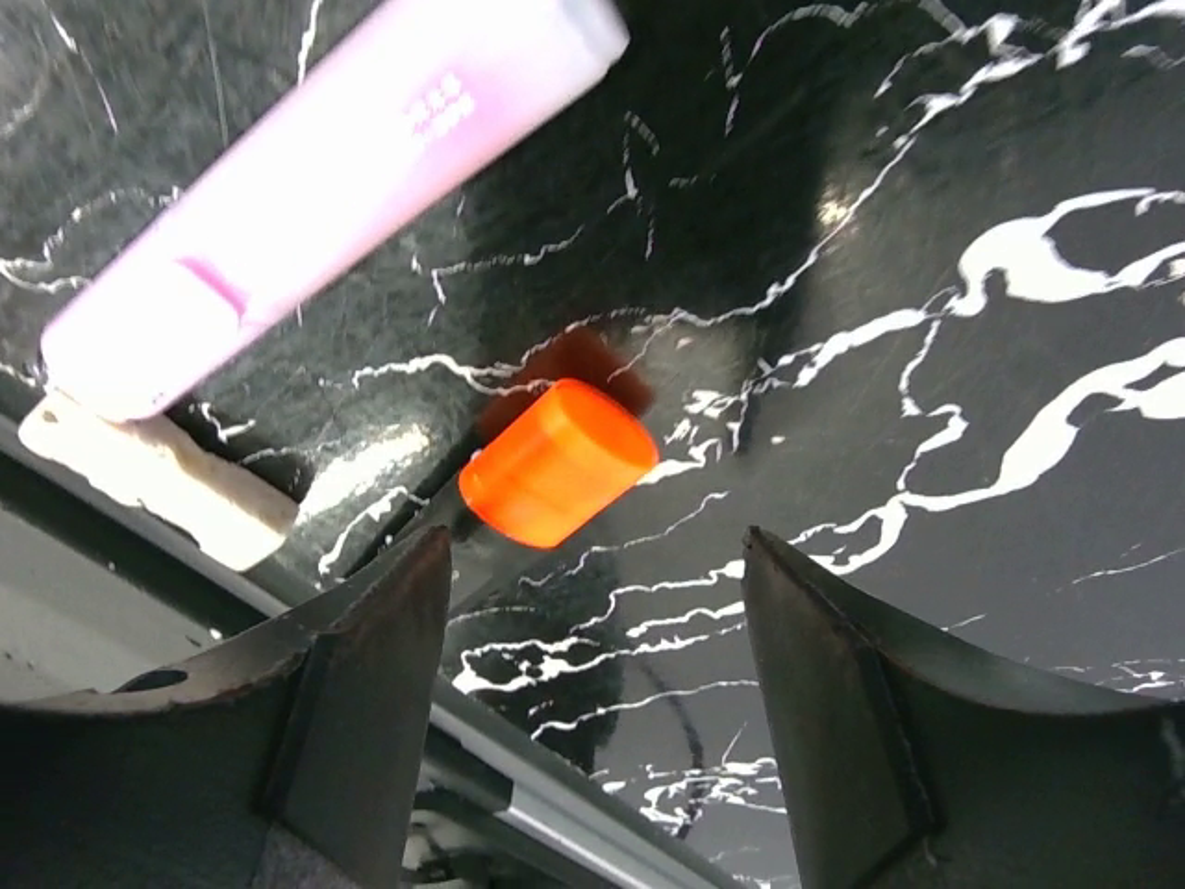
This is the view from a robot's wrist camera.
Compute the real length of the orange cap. 35mm
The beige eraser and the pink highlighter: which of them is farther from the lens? the beige eraser
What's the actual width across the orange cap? 24mm
